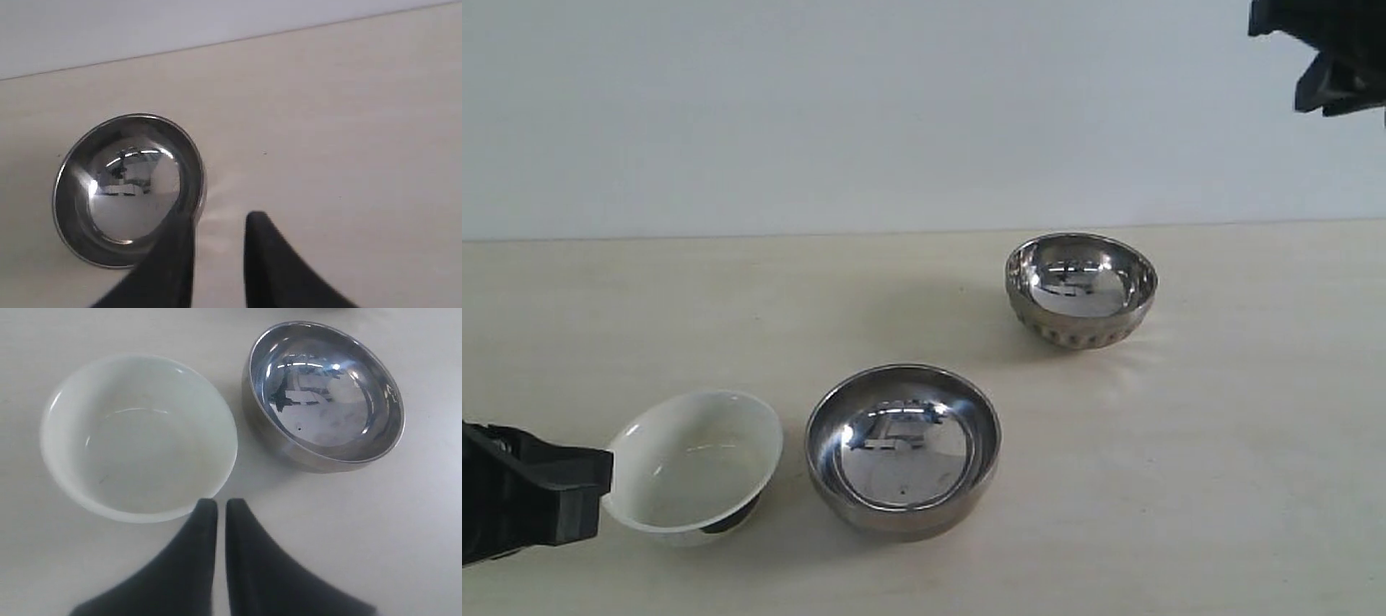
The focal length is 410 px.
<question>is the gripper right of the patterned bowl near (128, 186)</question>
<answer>Yep.</answer>
